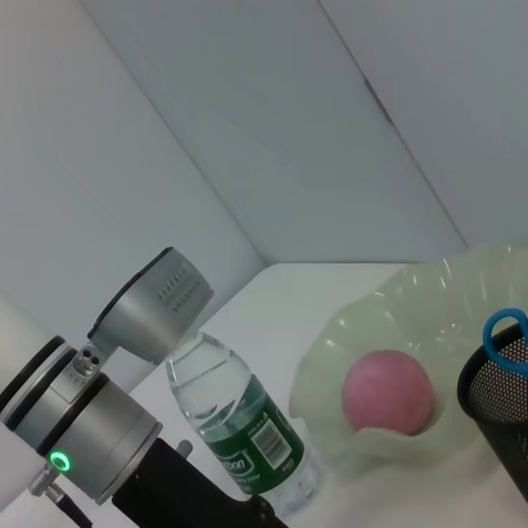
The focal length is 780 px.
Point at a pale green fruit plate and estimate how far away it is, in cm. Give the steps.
Position in the image: (364, 323)
Opposite edges: (341, 463), (498, 245)
Span in pixels = sqrt((498 - 341)^2 + (463 - 245)^2) = 269 px
True span ≈ 21.0 cm
Distance from the camera = focal length * true span / span in pixels = 780 * 21.0 / 269 = 60.9 cm
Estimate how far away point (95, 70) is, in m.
0.989
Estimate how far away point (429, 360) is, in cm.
63.1
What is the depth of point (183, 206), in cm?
103.4
